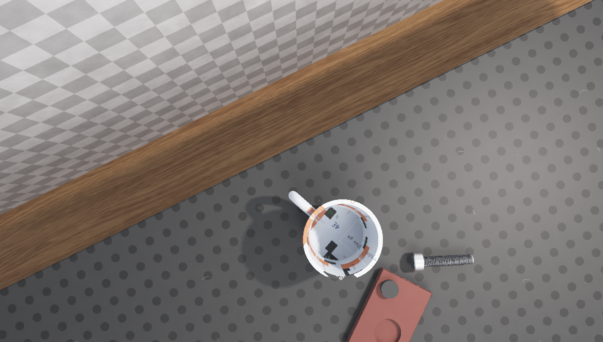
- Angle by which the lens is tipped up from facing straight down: 3°
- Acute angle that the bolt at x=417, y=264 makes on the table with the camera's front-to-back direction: 87°
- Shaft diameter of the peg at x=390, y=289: 0.8 in
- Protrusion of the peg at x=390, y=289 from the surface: 0.3 in
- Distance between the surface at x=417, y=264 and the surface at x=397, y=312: 2.4 in
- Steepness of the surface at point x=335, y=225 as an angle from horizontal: 0°
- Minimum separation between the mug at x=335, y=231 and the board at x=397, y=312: 1.2 in
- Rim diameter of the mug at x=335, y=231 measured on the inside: 2.9 in
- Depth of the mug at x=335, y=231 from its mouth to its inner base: 3.1 in
